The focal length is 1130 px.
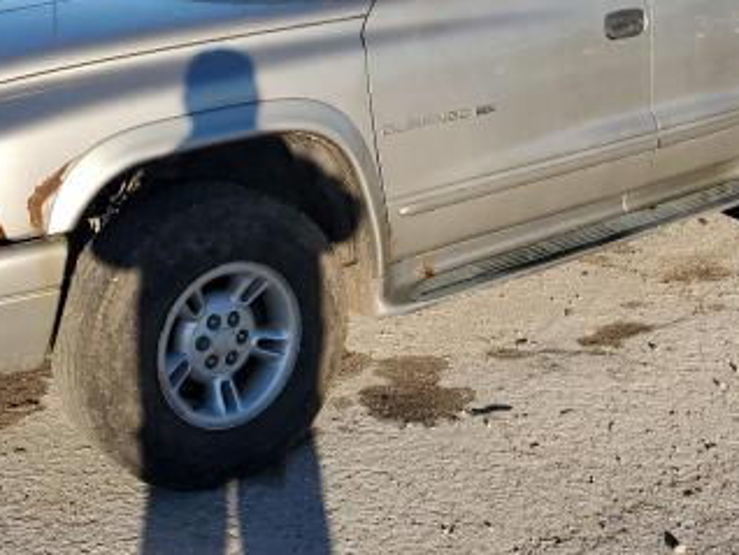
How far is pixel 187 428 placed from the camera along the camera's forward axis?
3.11 metres

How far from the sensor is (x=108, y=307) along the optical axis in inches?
113

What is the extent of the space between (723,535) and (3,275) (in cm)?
192

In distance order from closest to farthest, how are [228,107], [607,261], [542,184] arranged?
[228,107], [542,184], [607,261]

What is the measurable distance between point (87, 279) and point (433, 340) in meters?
1.67

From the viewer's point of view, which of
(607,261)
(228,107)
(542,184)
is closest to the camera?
(228,107)

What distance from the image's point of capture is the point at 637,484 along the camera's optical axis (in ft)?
10.6

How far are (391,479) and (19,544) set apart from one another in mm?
1018

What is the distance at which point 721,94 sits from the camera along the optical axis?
13.9ft

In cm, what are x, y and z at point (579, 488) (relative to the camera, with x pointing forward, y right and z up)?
(321, 58, -58)

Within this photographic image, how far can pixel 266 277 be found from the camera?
10.3 ft

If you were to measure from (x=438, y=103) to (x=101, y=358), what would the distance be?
125cm

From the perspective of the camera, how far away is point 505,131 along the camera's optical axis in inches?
141

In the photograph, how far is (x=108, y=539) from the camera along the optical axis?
301 cm

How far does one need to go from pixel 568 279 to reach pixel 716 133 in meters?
0.88

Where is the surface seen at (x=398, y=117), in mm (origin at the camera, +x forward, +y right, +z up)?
(3318, 86, 472)

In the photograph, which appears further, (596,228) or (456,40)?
(596,228)

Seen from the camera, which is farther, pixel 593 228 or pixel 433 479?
pixel 593 228

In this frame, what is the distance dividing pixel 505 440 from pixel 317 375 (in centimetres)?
61

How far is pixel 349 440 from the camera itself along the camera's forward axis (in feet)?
11.5

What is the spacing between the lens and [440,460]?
337cm

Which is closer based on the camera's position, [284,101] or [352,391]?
[284,101]

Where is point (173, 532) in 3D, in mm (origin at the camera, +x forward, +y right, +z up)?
(3039, -517, -667)
